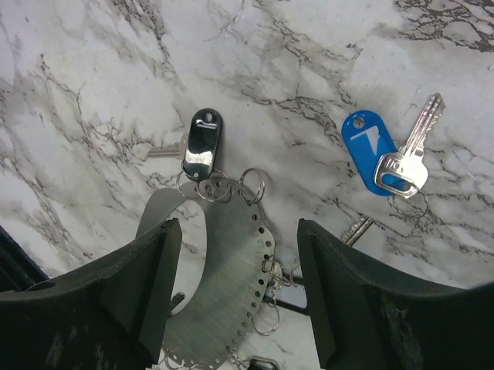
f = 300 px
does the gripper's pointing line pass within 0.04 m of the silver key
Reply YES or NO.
NO

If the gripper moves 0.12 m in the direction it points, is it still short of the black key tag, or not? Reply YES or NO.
NO

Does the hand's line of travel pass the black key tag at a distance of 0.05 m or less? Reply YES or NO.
YES

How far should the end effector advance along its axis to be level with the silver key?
Approximately 0.029 m

